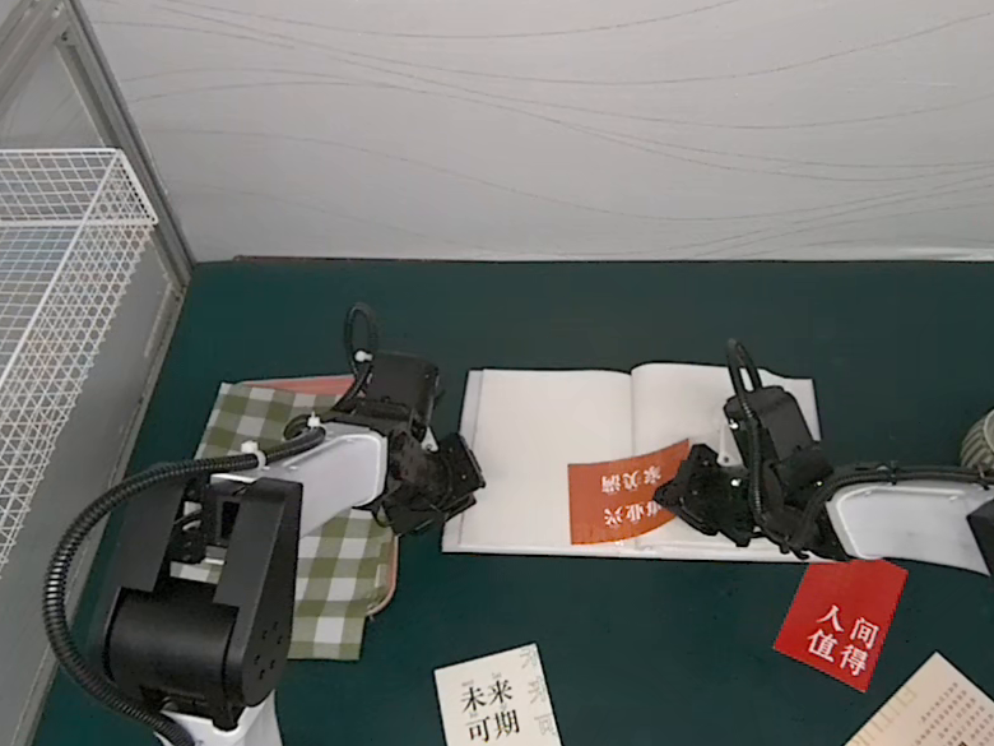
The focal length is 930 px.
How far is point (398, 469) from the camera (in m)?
0.753
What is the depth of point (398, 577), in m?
0.947
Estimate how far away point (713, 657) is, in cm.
90.9
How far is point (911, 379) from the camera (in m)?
1.119
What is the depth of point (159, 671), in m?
0.509
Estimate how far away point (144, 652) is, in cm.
50.9
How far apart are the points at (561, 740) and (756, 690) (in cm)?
19.0
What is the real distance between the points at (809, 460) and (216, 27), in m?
0.764
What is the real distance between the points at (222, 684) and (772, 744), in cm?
53.5
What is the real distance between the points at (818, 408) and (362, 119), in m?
0.631
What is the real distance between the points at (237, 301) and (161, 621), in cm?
79.5
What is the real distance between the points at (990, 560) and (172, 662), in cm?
47.2
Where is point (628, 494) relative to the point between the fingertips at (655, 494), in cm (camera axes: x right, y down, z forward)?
-2.7, 0.3, 2.2
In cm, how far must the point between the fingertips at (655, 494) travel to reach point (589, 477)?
7.8
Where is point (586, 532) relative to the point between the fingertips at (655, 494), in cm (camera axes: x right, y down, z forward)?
-7.3, 4.0, -0.1
